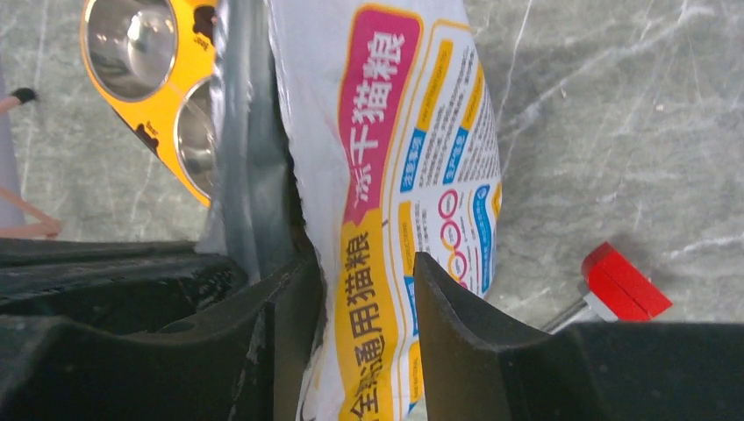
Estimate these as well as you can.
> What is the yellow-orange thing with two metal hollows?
A double pet bowl
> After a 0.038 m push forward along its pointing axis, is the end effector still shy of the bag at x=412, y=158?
yep
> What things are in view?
Cat food bag, yellow double bowl, red-ended object, black gripper, grey floor
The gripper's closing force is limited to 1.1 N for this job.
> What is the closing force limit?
The closing force limit is 1.1 N.
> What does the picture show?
A black gripper is over a colourful bag of cat food on a grey marbled floor, with a double pet bowl and a red-ended object nearby.
